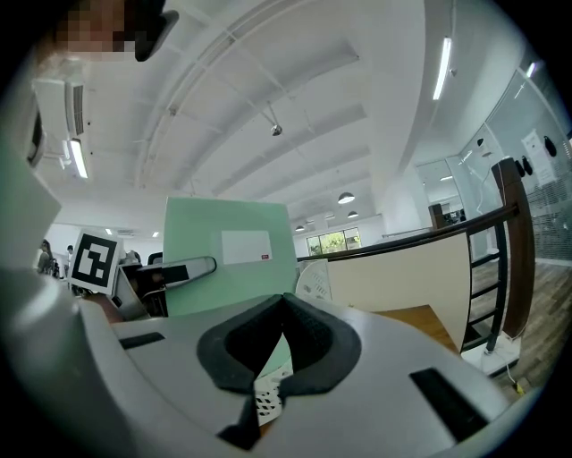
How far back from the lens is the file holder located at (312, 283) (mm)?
about 262 millimetres
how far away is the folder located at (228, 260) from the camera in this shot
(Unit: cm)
about 20.9 centimetres
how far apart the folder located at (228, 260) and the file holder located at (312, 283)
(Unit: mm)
about 169 millimetres
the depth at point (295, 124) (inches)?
about 98.1 inches
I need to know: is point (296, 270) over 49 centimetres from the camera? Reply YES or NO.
NO
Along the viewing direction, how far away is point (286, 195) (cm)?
about 521.4 centimetres
